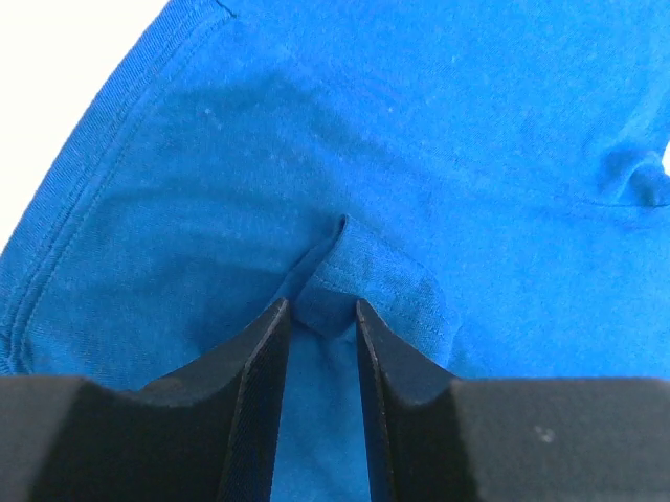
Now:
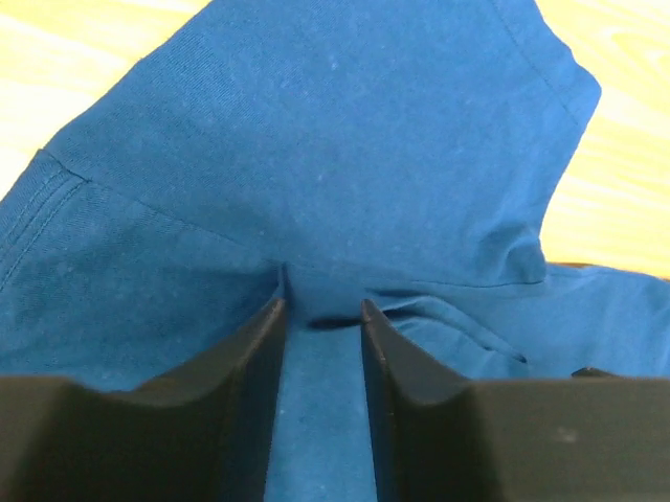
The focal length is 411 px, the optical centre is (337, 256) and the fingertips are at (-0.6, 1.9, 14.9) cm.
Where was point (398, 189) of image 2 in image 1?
[526, 88]
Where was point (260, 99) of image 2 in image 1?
out of view
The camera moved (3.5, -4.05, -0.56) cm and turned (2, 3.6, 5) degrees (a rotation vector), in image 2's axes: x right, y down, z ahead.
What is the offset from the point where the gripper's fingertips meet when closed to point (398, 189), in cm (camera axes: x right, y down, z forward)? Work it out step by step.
Match in image 1: (526, 88)
Lens distortion: small
Without the rotation = (526, 88) rotated by (-2, -3.6, -5) degrees = (479, 94)
Disparity in y = 94 − 189 = -95 px
Pixels from centre = 94 − 256 = -162 px
Depth = (focal length × move down − pixels from centre × move ahead) ÷ disparity = (411 × (-4.05) − (-162) × (-0.56)) ÷ (-95) = (-1664.55 − 90.72) ÷ (-95) = -1755.27 ÷ (-95) = 18.5 cm
Right of the camera = (x − centre x) × depth ÷ focal length = (398 − 337) × 18.5 ÷ 411 = 2.7 cm
Down from the camera = (y − centre y) × depth ÷ focal length = (189 − 256) × 18.5 ÷ 411 = -3.0 cm
Offset = (right, down, depth) − fingertips = (2.7, -3.0, 18.5) − (-0.6, 1.9, 14.9) = (3.3, -4.9, 3.6) cm
Between the fingers? no
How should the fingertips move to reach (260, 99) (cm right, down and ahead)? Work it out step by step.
Match in image 1: out of view, so can't triangulate
Estimated depth ≈ 15.1 cm
Right of the camera = (x − centre x) × depth ÷ focal length = (260 − 337) × 15.1 ÷ 411 = -2.8 cm
Down from the camera = (y − centre y) × depth ÷ focal length = (99 − 256) × 15.1 ÷ 411 = -5.8 cm
Offset = (right, down, depth) − fingertips = (-2.8, -5.8, 15.1) − (-0.6, 1.9, 14.9) = (-2.2, -7.7, 0.2) cm
Between the fingers? no
